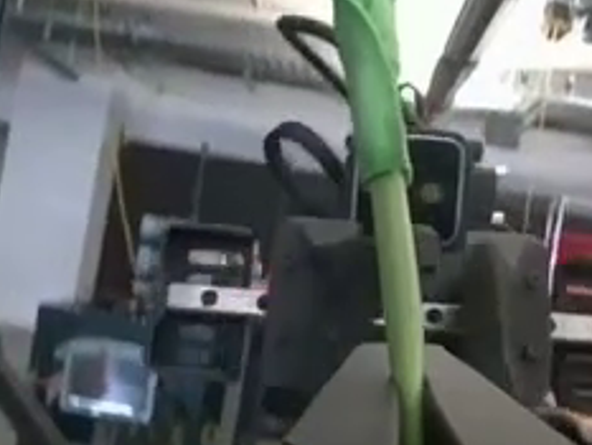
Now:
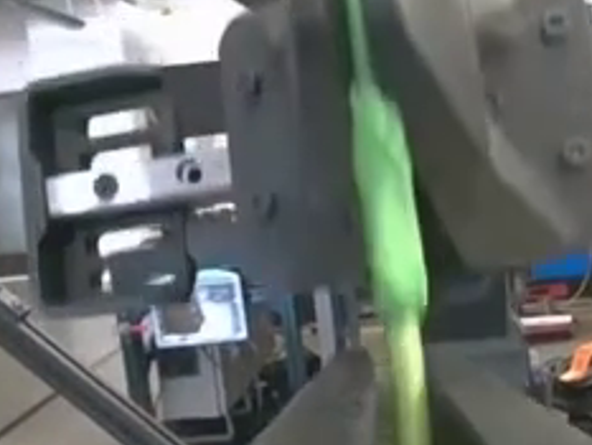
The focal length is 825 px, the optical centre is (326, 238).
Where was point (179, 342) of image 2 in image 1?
[82, 406]
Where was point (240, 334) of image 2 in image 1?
[143, 416]
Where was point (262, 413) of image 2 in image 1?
out of view
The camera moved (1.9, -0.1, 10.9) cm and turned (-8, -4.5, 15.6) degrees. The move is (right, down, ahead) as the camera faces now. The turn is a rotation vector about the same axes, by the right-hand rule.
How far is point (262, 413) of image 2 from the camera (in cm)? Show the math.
In image 1: out of view, so can't triangulate
Depth ≈ 278.0 cm
